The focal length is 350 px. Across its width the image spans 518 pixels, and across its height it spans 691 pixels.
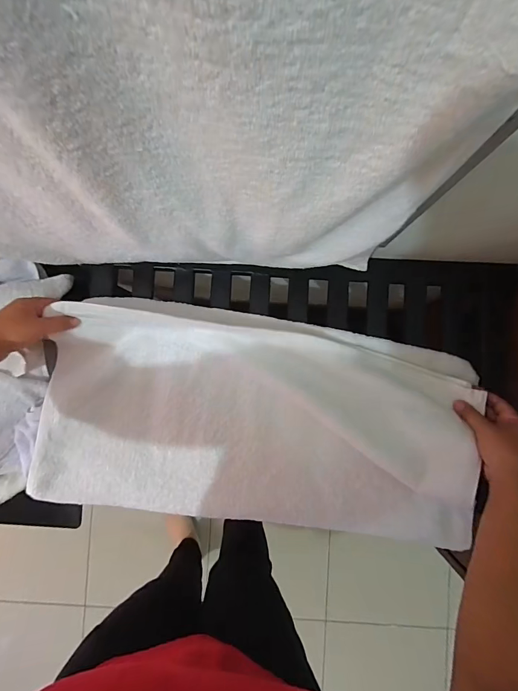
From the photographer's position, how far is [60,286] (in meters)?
0.570

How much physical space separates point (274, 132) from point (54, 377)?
48.2cm

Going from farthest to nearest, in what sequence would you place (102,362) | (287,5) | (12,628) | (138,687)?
(12,628)
(102,362)
(138,687)
(287,5)

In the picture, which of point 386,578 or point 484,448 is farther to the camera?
point 386,578

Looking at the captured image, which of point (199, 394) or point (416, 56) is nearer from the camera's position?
point (416, 56)

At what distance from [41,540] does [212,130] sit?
1.611 metres

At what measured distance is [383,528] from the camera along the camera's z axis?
51.9 centimetres

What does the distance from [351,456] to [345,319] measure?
0.214 m

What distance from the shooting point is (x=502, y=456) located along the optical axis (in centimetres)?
44.4

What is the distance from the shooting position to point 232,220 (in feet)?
1.140

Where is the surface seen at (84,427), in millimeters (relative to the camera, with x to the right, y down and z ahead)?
(-262, 124, 521)

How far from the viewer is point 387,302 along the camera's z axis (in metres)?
0.571

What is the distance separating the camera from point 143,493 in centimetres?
52.3

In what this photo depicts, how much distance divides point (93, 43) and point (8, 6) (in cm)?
3.2

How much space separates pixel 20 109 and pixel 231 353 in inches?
15.51

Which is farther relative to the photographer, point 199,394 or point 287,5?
point 199,394

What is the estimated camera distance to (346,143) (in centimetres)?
20.5

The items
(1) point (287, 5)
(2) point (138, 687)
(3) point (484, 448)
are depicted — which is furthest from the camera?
(3) point (484, 448)

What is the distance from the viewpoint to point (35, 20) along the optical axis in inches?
5.51

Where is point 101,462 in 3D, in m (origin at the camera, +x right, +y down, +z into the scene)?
(-0.237, 0.176, 0.523)

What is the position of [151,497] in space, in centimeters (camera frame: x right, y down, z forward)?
(-16.2, 22.9, 52.5)

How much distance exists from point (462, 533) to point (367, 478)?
153mm

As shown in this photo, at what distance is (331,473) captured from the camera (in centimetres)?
53.2
